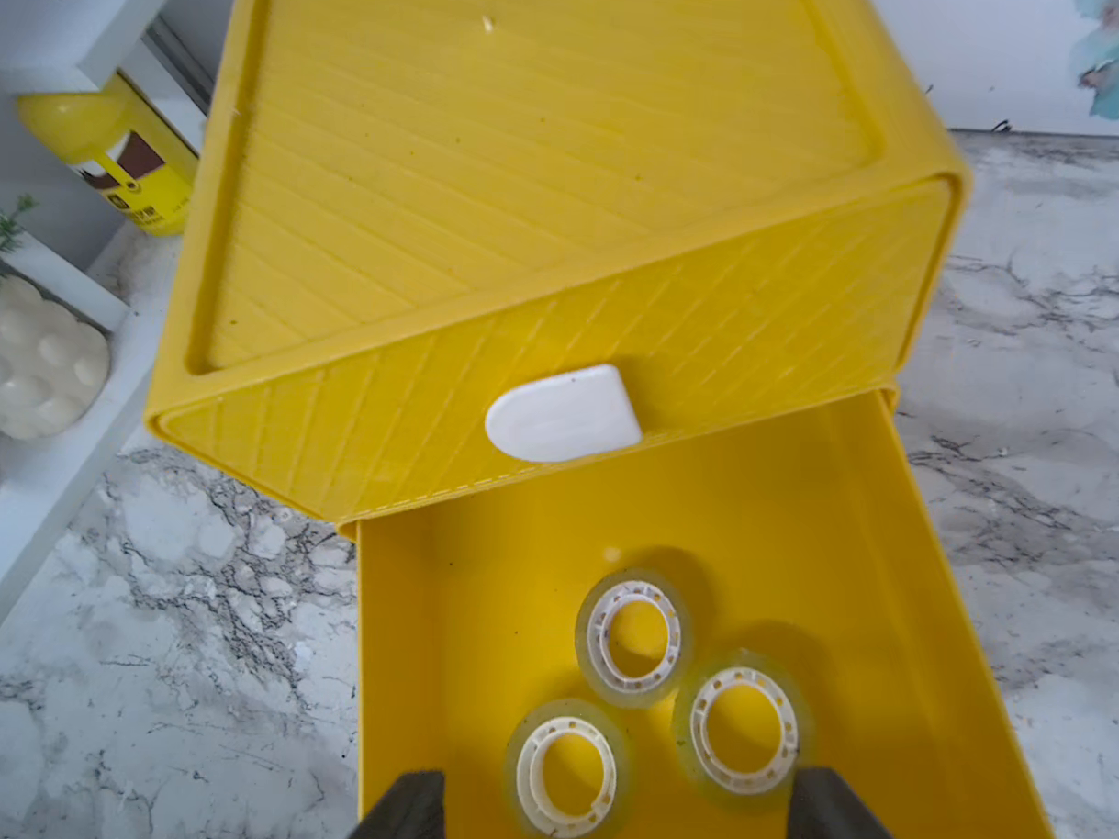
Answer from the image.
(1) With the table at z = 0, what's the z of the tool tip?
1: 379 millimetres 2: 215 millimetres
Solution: 2: 215 millimetres
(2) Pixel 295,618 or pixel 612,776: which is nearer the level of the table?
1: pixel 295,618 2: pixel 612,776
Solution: 1: pixel 295,618
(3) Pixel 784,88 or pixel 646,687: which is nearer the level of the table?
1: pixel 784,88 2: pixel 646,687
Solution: 2: pixel 646,687
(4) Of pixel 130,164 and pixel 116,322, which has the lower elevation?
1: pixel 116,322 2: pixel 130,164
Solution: 1: pixel 116,322
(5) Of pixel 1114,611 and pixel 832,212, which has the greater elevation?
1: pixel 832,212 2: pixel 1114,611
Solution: 1: pixel 832,212
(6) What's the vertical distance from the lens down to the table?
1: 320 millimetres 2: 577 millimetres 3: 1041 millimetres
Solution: 1: 320 millimetres
